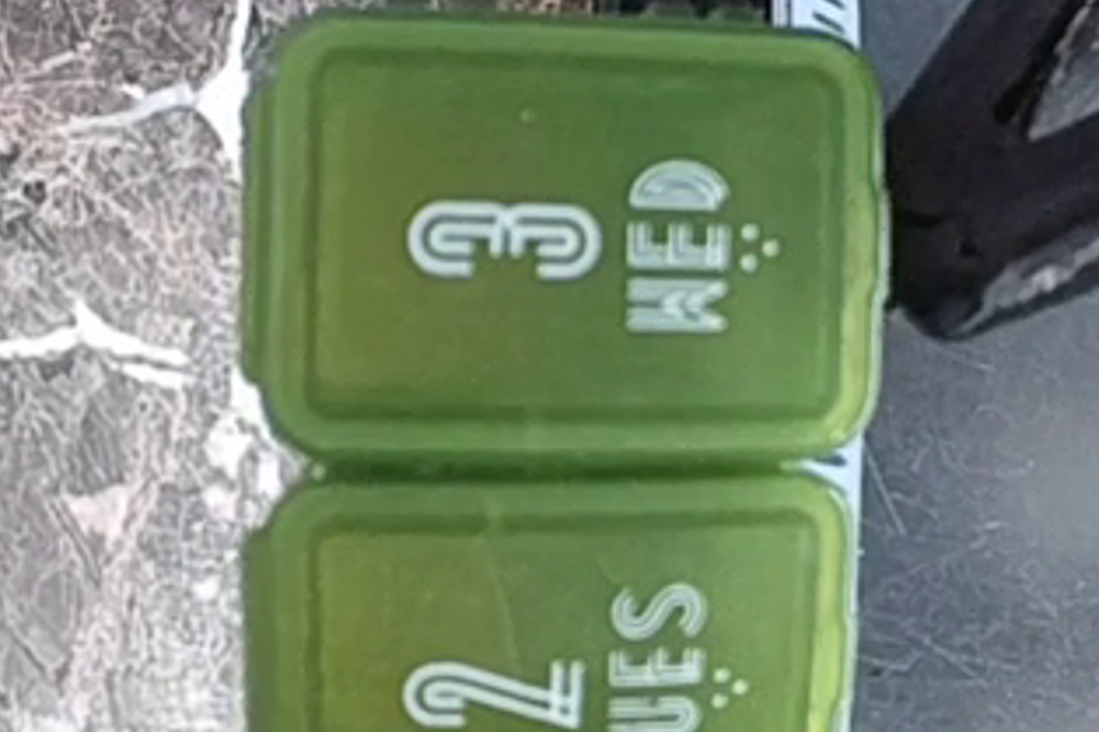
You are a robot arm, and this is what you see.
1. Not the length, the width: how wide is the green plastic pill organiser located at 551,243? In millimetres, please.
roughly 28 mm
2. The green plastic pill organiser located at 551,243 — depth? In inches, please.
2.9 in.
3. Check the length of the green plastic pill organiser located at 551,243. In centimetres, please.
It comes to about 4.1 cm.
